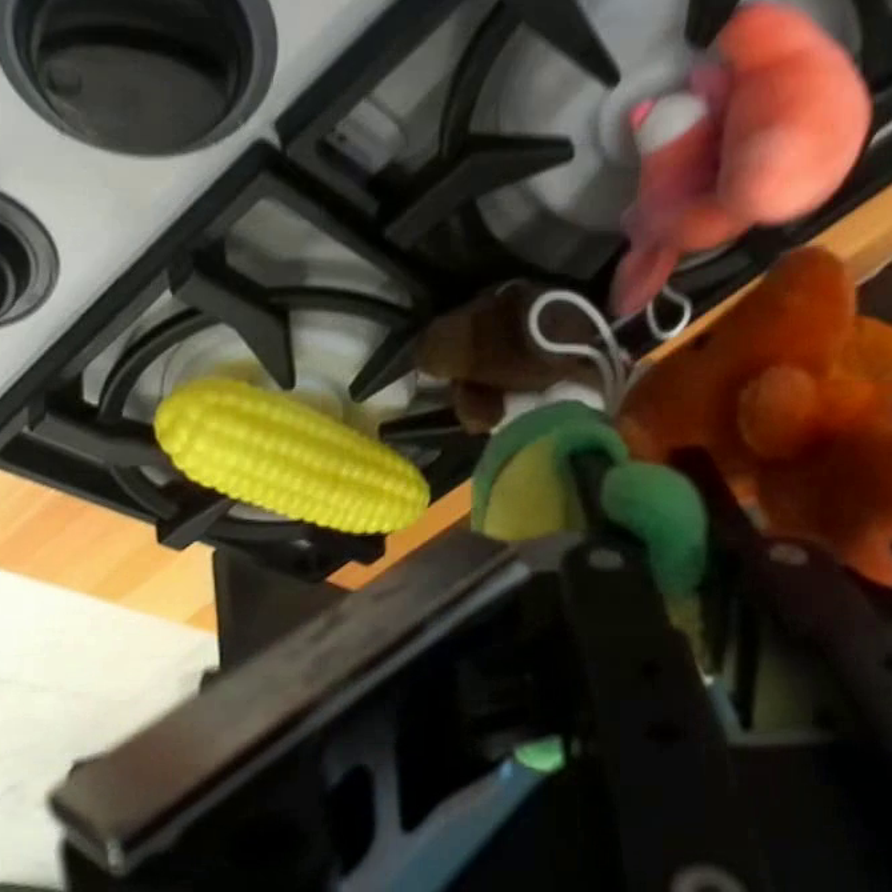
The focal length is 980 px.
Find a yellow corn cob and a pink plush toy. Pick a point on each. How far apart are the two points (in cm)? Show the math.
Yellow corn cob: pixel (294, 456), depth: about 28.5 cm
Pink plush toy: pixel (792, 120), depth: about 20.6 cm
Difference across the image: about 14.2 cm
Depth difference = 28.5 - 20.6 = 7.9 cm
Distance = sqrt(difference across the image^2 + depth difference^2) = sqrt(14.2^2 + 7.9^2) = 16.2 cm
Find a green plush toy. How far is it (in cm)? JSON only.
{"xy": [656, 507], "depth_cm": 14.0}
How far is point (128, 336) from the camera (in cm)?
26.9
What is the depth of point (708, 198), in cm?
22.0
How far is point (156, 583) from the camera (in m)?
0.41
